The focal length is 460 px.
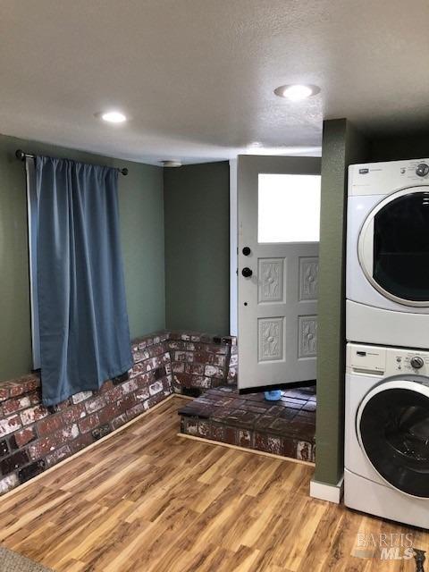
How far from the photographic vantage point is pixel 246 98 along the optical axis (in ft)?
6.75

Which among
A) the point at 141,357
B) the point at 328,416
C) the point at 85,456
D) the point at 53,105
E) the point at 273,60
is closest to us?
the point at 273,60

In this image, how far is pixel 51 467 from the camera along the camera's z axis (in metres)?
3.03

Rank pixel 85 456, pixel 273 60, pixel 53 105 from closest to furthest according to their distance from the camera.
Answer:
1. pixel 273 60
2. pixel 53 105
3. pixel 85 456

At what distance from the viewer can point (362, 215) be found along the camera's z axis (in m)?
2.35

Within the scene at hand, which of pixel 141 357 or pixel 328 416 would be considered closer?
pixel 328 416

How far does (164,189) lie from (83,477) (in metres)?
2.62

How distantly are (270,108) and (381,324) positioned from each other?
1.21 metres

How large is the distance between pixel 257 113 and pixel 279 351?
5.97 ft

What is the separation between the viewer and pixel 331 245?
98.3 inches

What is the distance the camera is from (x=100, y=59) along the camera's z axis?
5.17 ft

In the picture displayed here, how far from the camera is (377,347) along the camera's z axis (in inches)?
93.4

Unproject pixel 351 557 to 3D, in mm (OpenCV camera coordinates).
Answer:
(644, 1274, 2168)

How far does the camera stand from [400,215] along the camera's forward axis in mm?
2264

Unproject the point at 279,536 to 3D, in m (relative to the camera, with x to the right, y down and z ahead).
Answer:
(0.33, 1.26, 2.32)

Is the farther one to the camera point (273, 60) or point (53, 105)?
point (53, 105)

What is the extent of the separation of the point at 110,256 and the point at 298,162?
160 centimetres

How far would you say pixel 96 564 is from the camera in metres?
2.13

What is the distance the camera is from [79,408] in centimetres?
330

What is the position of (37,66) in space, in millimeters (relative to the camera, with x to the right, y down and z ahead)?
(-633, -783, 1648)

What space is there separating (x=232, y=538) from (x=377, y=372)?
1.11 m

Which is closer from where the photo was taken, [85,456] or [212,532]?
[212,532]

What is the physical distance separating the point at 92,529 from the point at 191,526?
512mm
